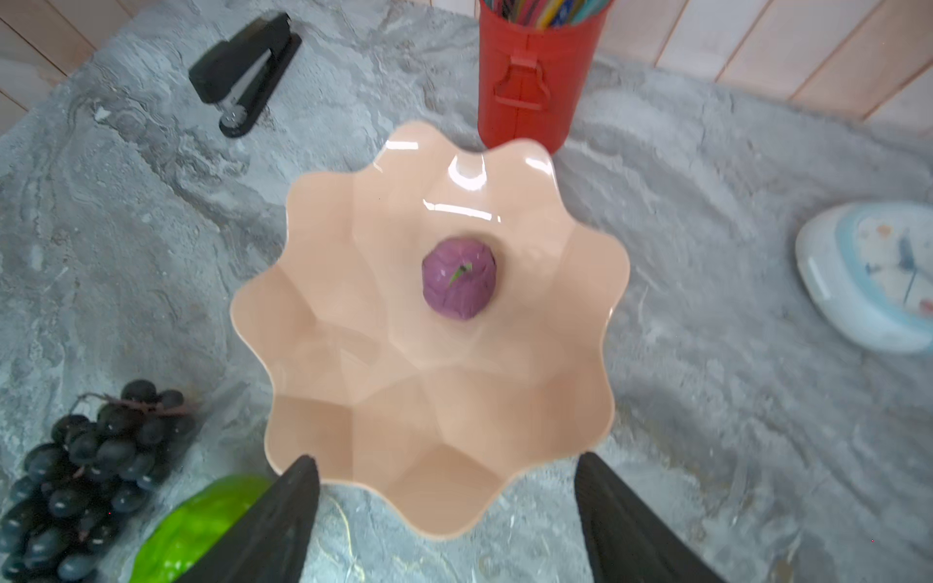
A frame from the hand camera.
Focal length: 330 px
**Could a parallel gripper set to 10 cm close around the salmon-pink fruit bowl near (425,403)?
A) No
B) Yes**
A

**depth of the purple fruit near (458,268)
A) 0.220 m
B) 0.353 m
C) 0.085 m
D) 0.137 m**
A

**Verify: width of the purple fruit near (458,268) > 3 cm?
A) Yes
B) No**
A

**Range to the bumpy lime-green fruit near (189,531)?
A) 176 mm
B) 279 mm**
A

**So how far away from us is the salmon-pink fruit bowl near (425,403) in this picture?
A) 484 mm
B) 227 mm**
B

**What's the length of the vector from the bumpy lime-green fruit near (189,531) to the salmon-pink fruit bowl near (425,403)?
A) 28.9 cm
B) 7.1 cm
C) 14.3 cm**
C

